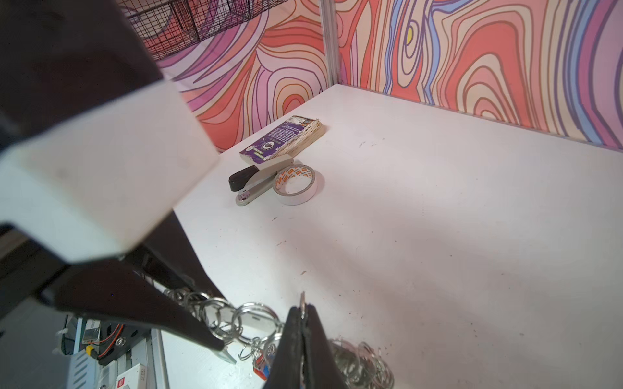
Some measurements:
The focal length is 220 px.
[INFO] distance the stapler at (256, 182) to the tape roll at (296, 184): 84 mm.
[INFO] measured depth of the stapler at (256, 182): 460 mm.
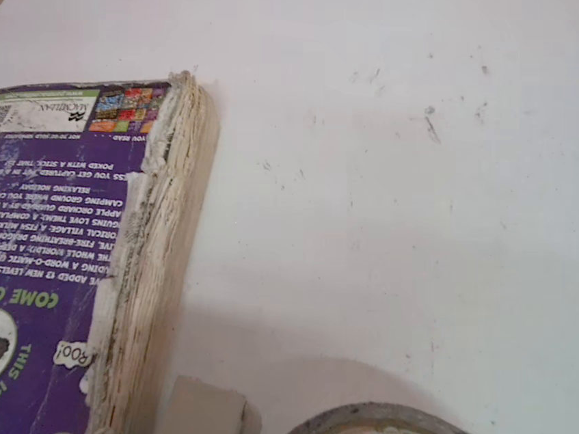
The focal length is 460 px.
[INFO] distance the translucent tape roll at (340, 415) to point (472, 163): 139 mm.
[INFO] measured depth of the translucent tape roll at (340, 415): 154 mm.
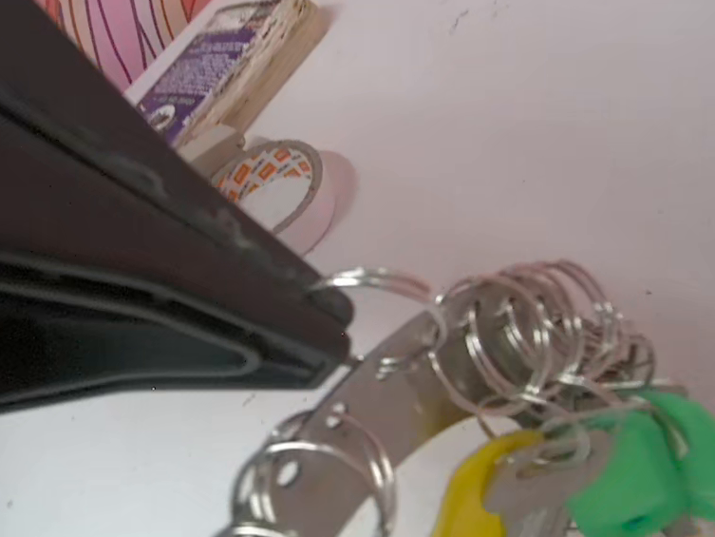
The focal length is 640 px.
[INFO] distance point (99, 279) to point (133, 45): 667 mm.
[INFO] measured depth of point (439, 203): 381 mm.
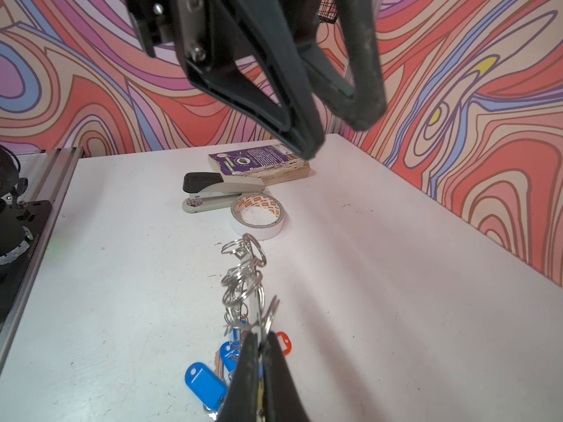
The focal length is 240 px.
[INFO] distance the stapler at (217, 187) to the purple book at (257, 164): 133 mm.
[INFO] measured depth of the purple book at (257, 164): 502 mm.
